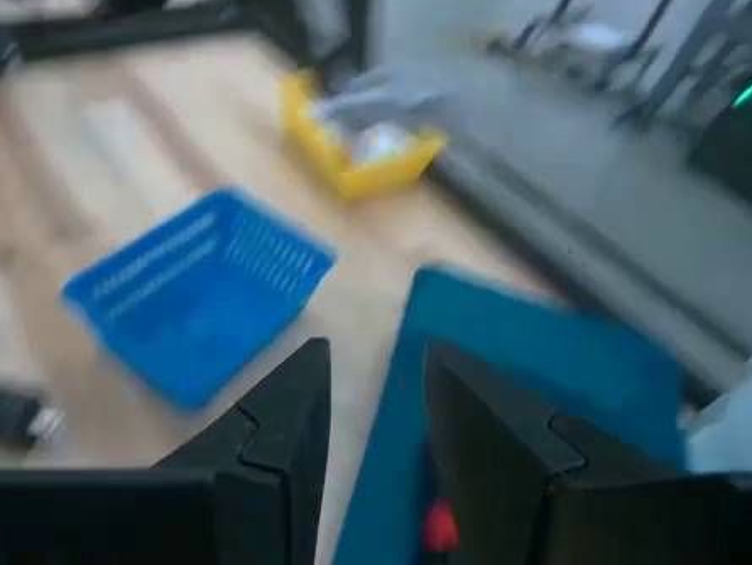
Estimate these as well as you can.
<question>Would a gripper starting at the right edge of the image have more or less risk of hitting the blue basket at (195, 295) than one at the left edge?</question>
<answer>less</answer>
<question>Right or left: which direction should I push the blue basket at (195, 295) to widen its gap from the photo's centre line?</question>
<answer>left</answer>
